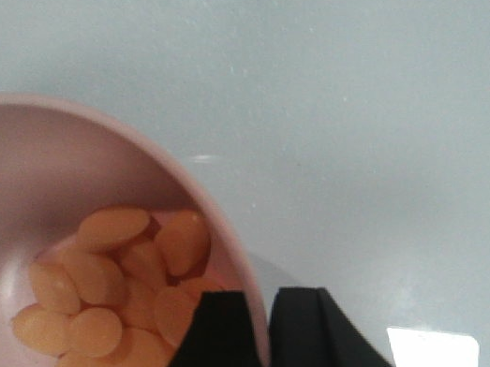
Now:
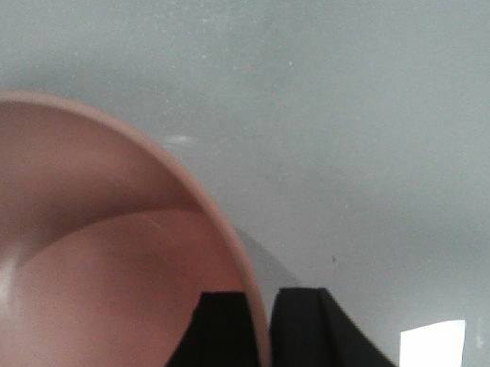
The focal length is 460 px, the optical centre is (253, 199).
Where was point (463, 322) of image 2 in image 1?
out of view
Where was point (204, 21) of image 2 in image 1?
[312, 203]
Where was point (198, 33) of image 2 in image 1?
[306, 213]
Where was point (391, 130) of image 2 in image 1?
[478, 298]
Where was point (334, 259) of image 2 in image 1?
out of view
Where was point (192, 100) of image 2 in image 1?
[303, 269]
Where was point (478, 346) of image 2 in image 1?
out of view
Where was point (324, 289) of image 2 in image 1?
on the gripper
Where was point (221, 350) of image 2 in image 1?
on the gripper
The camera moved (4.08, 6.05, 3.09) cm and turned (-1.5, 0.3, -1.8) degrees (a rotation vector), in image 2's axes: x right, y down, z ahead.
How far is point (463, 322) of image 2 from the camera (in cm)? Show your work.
In image 1: out of view, so can't triangulate
Estimated depth ≈ 15.3 cm
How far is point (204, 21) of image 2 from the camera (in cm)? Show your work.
In image 1: (312, 203)
Lens distortion: small
With the camera's turn undone = (312, 203) rotated by (1.5, -0.3, 1.8) degrees = (310, 193)
Disparity in y = 193 − 21 = 172 px
Pixels from centre = 193 − 199 = -6 px
Depth = (focal length × move down − pixels from centre × move ahead) / disparity = (460 × 6.05 − (-6) × 3.09) / 172 = (2783 − (-18.54)) / 172 = 2801.54 / 172 = 16.3 cm
